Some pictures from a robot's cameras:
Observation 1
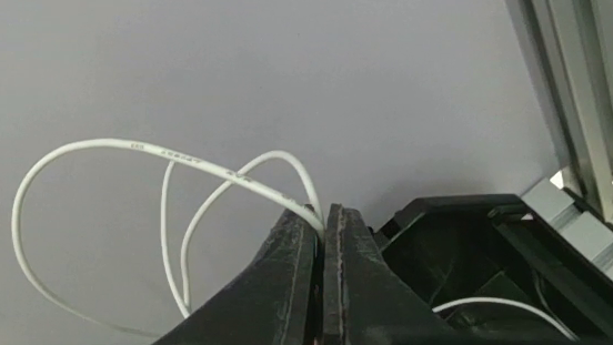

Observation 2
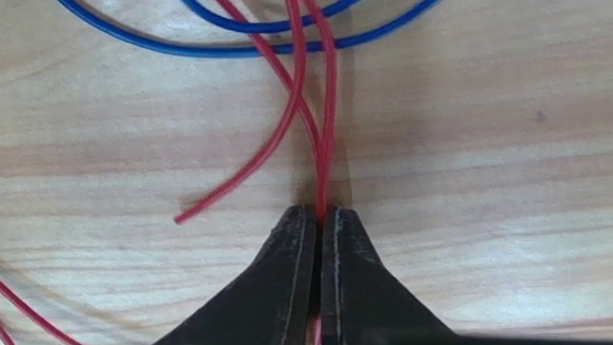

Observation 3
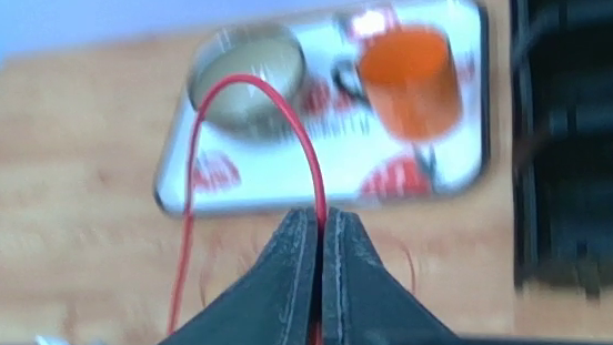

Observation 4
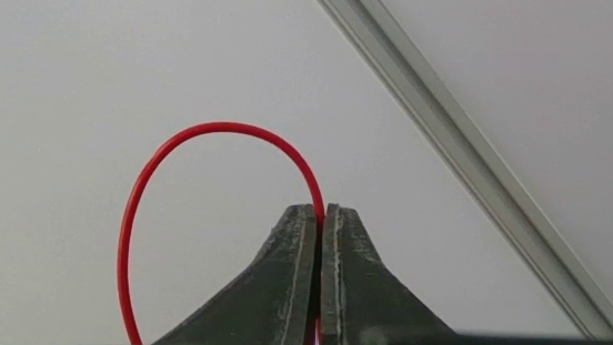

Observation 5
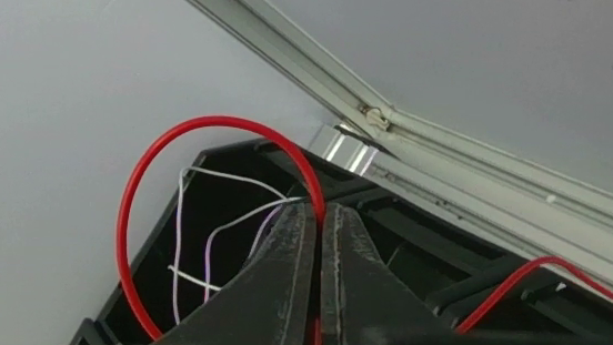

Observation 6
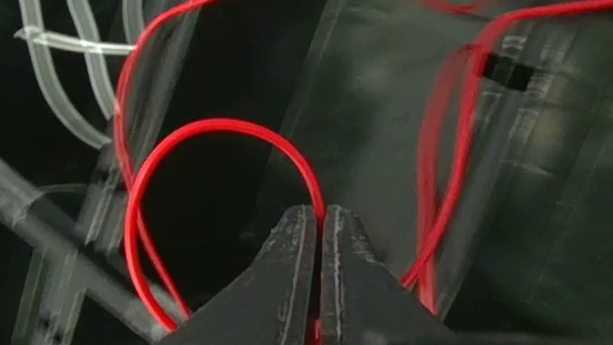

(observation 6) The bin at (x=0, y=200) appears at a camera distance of 297 millimeters.
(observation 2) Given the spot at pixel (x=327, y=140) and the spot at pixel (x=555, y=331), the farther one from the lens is the spot at pixel (x=555, y=331).
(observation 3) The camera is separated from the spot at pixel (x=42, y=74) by 1030 millimeters.
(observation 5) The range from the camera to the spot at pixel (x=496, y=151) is 483 millimeters.
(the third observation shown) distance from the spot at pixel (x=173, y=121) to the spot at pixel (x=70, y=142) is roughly 150 millimeters
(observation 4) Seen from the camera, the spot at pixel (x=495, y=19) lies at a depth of 435 millimeters.
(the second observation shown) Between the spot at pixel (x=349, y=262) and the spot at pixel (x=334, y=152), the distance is 36 millimeters.
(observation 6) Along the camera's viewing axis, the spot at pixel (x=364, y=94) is 299 millimeters out.
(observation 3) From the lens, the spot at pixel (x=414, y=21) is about 815 millimeters away.
